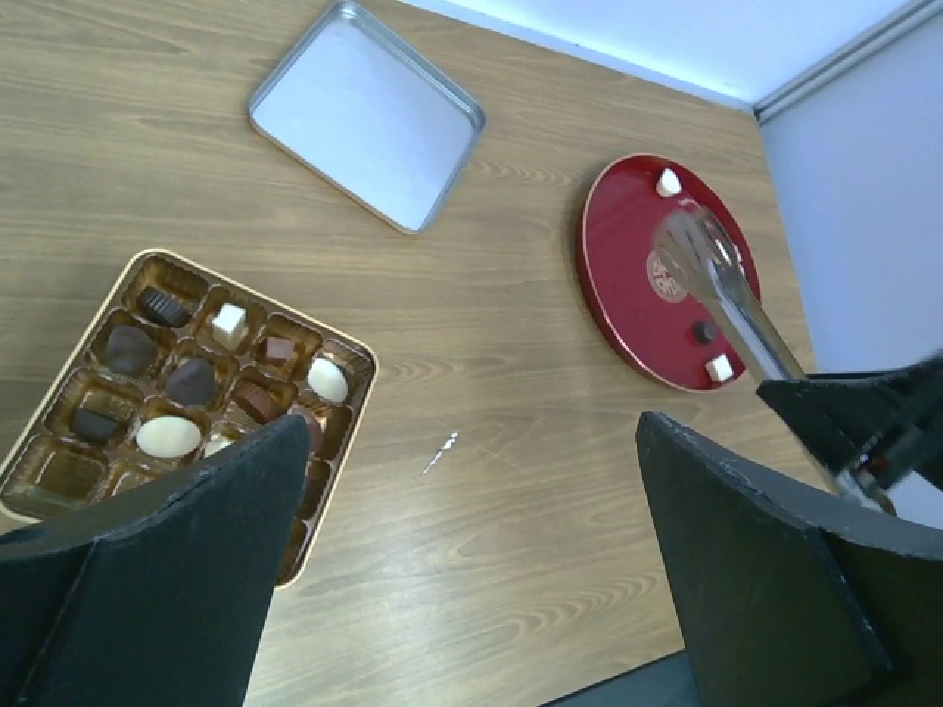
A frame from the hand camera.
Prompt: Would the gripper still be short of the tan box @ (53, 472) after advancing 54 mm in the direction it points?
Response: yep

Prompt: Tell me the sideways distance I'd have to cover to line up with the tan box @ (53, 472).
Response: 264 mm to the left to line up with the tan box @ (53, 472).

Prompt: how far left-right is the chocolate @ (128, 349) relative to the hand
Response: Maybe 229 mm to the left.

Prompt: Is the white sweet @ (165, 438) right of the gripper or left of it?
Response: That's left.

